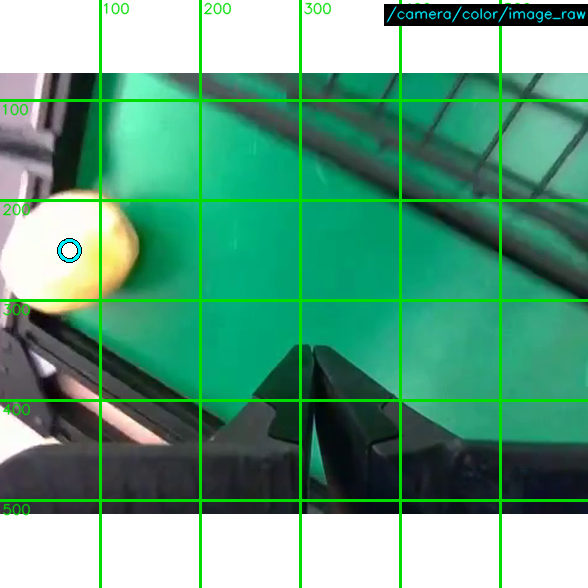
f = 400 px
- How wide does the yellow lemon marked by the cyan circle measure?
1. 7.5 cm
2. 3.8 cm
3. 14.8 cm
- 1.
